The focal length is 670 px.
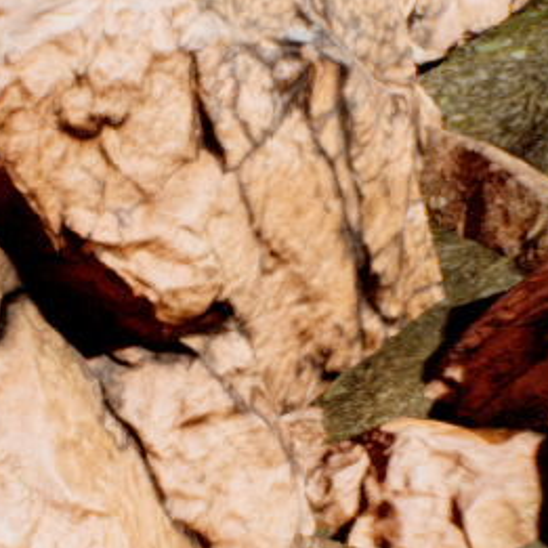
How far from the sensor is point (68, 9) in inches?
700

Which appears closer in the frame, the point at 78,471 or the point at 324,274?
the point at 78,471

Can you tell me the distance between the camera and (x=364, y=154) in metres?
23.7

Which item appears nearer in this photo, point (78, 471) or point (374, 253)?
point (78, 471)

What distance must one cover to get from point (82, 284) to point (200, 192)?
4.16m

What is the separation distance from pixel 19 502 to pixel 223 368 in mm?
7297

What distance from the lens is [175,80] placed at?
18954mm

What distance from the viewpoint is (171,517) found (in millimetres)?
18423

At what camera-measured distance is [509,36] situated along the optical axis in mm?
44279

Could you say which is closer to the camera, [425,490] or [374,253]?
[425,490]

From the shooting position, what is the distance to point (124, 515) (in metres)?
17.0

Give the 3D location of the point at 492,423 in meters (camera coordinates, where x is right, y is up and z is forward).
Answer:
(6.62, -4.83, 22.44)

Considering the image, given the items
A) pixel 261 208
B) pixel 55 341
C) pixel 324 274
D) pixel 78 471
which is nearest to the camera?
pixel 78 471

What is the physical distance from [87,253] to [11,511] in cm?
702

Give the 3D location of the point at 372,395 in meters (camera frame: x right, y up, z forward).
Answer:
(3.35, -4.49, 24.93)

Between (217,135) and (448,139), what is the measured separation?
19.6m

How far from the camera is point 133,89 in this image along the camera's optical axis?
18275mm

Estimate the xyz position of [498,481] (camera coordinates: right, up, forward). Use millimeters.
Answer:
(6266, -6099, 20368)

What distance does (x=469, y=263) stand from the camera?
101ft

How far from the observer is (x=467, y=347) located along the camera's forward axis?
25.3m

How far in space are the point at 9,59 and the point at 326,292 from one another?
503 inches

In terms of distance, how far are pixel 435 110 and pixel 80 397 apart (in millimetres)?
27338

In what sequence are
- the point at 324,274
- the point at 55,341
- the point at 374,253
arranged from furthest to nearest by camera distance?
the point at 374,253
the point at 324,274
the point at 55,341
